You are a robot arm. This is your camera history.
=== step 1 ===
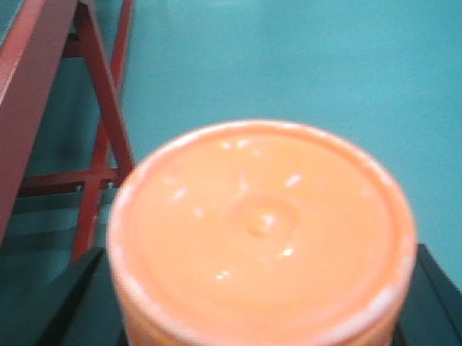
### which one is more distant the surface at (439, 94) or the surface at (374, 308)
The surface at (439, 94).

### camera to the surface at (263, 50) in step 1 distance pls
1998 mm.

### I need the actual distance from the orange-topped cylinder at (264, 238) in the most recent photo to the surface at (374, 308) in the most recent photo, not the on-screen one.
20 mm.

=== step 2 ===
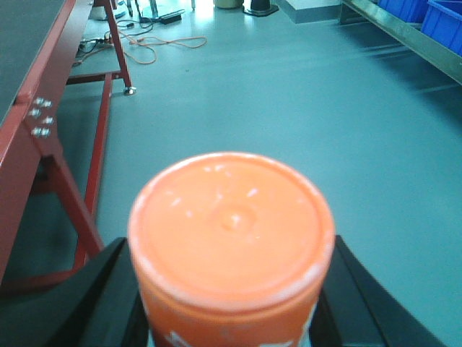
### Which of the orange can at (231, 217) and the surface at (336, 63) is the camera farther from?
The surface at (336, 63).

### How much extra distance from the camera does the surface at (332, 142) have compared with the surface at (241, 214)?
1661 mm.

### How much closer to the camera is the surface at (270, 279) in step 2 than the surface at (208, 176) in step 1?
20 mm.

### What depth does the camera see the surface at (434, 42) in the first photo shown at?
1968 mm.

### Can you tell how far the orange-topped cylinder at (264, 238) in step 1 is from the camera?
90 mm.

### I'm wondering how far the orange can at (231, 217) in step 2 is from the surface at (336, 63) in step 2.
2417 mm.

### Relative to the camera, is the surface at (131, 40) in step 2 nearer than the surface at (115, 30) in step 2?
No.

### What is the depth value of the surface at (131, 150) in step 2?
1751 mm.

